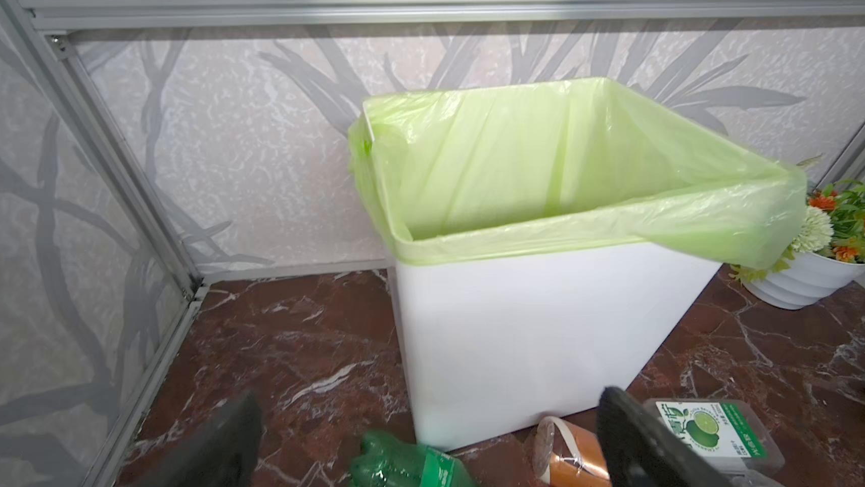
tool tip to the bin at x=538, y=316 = 18.8cm
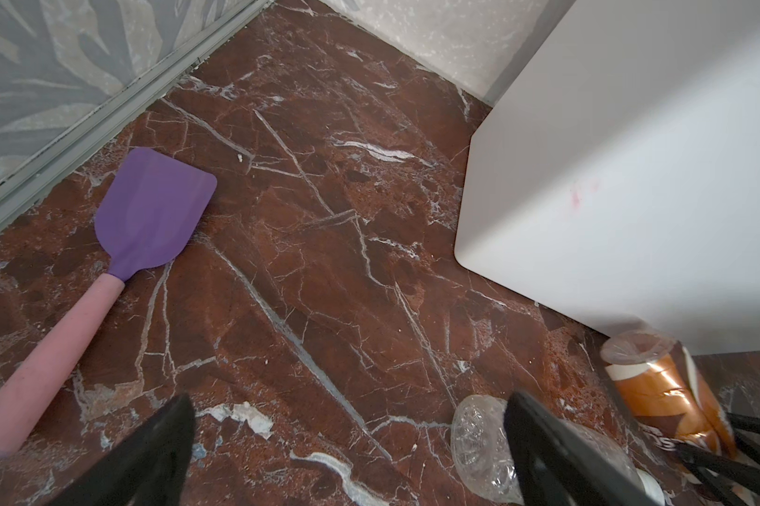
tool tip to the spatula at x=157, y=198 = 23.5cm
